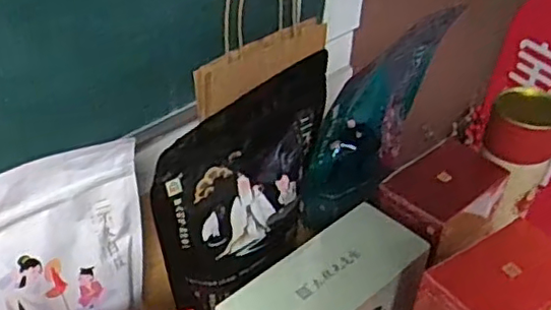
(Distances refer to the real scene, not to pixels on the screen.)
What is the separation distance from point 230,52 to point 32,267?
0.413 metres

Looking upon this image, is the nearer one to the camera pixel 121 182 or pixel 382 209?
pixel 121 182

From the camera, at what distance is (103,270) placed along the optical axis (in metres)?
0.601

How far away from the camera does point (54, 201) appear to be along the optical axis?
0.540 meters

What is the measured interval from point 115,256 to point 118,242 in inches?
0.56

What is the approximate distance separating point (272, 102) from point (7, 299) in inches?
11.98

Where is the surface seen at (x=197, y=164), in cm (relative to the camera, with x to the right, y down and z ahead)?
(-7.3, 0.9, 60.7)

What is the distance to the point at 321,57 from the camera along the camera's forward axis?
26.49 inches

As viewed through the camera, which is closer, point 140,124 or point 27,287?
point 27,287

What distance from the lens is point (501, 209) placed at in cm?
76.5

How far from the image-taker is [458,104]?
5.161ft

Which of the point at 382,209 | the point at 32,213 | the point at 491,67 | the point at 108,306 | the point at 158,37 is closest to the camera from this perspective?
the point at 32,213

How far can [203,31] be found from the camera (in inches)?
32.36

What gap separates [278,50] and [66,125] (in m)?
0.306

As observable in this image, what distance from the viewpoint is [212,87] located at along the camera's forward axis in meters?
0.837

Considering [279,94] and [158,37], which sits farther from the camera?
[158,37]

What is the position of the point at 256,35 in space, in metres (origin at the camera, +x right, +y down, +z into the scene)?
(-0.026, -0.157, 0.868)

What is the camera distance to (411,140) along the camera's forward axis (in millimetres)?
1617

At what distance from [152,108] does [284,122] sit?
0.221 meters

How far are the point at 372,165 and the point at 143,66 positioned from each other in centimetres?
31.1

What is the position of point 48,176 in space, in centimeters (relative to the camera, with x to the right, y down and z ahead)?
(-18.8, 1.8, 53.0)

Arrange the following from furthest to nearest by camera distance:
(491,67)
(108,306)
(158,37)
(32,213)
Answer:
(491,67), (158,37), (108,306), (32,213)

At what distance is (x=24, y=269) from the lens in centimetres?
54.8
